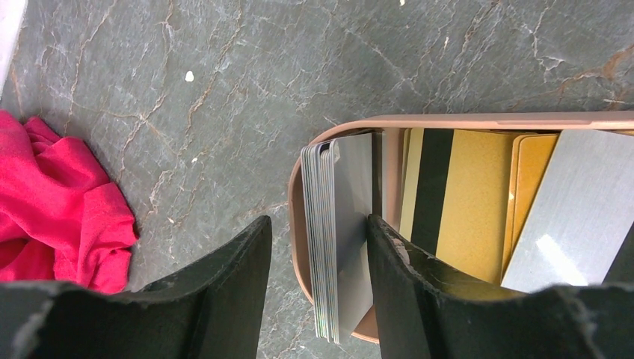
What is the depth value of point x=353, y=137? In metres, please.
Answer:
Close to 0.130 m.
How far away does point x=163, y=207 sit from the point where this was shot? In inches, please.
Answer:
Its depth is about 9.8 in.
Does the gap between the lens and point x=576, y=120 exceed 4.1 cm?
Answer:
Yes
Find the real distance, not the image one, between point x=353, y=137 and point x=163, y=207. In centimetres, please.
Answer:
Around 18.4 cm, point to point.
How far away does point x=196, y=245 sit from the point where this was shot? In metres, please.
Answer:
Around 0.245 m.
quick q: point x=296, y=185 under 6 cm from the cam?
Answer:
No
